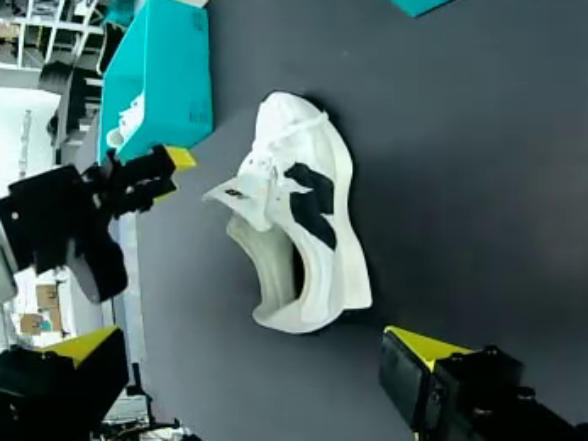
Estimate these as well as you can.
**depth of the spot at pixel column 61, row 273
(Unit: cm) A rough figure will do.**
Somewhere near 381 cm.

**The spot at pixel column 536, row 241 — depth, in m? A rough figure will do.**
The depth is 0.25 m.

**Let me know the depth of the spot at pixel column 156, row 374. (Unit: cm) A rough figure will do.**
Approximately 90 cm.

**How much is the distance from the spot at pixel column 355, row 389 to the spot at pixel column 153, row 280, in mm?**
roughly 652 mm

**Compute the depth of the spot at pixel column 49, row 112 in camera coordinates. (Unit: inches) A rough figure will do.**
Somewhere near 154 in.

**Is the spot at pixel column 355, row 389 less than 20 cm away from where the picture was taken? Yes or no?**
No

